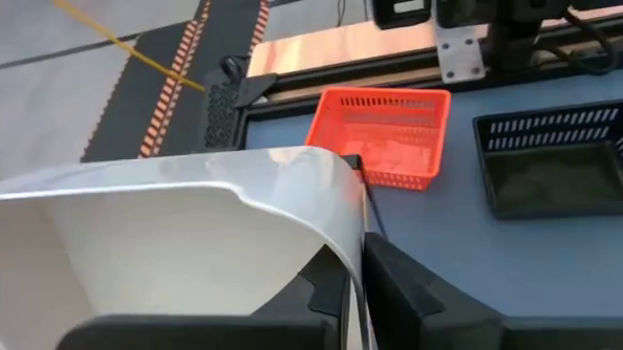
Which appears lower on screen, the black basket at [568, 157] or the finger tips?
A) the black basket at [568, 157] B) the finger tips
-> B
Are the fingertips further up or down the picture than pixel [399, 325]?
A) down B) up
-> B
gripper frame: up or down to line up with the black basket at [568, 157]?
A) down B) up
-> A
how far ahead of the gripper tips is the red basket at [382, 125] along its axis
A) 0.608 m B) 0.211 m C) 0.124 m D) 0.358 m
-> D
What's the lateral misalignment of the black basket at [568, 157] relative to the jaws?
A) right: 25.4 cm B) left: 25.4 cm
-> A
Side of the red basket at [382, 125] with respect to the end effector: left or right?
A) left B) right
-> B
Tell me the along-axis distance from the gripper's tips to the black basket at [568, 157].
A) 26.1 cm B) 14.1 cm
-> A
